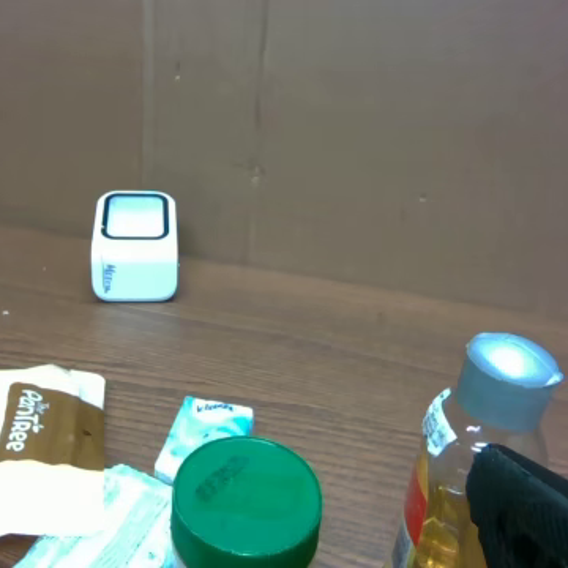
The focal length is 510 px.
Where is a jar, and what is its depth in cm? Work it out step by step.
Location: (246, 507)
Edges: (172, 502), (321, 502)
Size in pixels = 321 - 172 = 149 px
True size ≈ 6.2 cm
Distance from the camera = focal length · true size / size in pixels = 510 · 6.2 / 149 = 21.2 cm
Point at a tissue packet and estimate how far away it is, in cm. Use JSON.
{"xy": [210, 420], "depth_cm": 34.3}
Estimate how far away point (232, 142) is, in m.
0.602
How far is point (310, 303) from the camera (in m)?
0.566
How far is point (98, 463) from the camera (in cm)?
31.0
